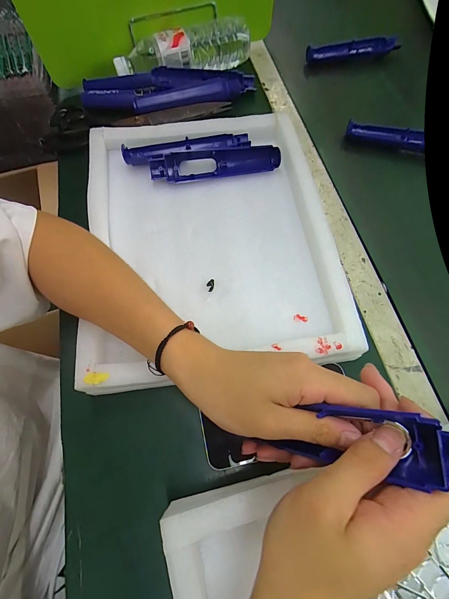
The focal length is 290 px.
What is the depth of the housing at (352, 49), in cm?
53.0
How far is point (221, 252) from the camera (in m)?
0.33
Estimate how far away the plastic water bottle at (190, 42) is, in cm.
47.2
